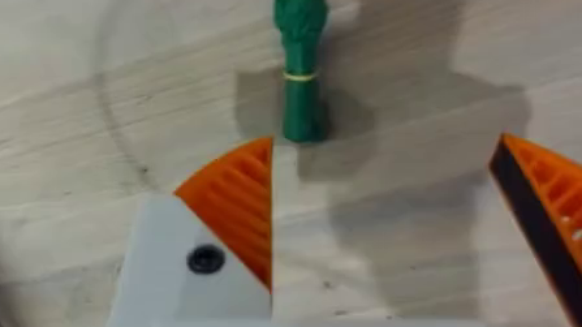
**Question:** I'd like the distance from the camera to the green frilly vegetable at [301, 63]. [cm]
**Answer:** 28 cm.

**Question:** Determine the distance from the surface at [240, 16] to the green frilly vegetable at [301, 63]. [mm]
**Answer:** 58 mm.

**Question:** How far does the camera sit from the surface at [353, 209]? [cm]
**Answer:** 33 cm.

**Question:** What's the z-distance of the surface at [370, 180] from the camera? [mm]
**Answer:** 320 mm.

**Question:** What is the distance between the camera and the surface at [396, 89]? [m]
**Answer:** 0.30 m.

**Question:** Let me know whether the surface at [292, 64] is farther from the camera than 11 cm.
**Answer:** Yes.

